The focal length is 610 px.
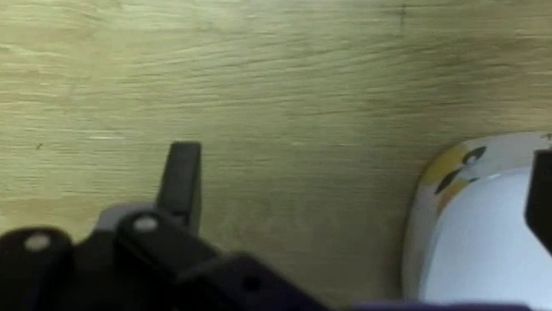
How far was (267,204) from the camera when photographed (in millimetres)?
385

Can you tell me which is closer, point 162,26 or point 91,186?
point 162,26

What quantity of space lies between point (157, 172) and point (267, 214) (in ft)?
0.240

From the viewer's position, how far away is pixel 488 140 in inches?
14.39

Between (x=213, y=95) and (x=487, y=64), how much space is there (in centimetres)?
15.9

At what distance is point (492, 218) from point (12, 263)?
33.1 cm

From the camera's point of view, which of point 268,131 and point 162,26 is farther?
point 268,131

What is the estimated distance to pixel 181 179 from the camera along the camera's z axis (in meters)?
0.136

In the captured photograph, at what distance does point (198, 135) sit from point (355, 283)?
141mm

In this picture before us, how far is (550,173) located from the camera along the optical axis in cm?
15.4

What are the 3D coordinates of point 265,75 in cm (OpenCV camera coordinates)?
(-0.7, -4.7, 35.6)

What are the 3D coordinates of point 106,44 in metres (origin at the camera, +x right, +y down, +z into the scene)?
(-0.098, -0.064, 0.346)

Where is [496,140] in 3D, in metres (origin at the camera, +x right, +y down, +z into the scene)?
(0.126, -0.009, 0.363)

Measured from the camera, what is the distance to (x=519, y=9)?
348 millimetres

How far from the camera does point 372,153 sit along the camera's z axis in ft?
1.233

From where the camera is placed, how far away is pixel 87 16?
34.0cm

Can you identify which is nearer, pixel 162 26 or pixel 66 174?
pixel 162 26

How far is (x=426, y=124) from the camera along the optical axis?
371mm

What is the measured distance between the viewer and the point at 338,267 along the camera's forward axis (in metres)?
0.402

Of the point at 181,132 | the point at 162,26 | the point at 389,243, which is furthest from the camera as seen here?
the point at 389,243

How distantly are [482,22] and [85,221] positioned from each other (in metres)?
0.267

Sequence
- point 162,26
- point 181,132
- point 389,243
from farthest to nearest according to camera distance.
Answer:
point 389,243
point 181,132
point 162,26

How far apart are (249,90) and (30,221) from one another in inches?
6.47
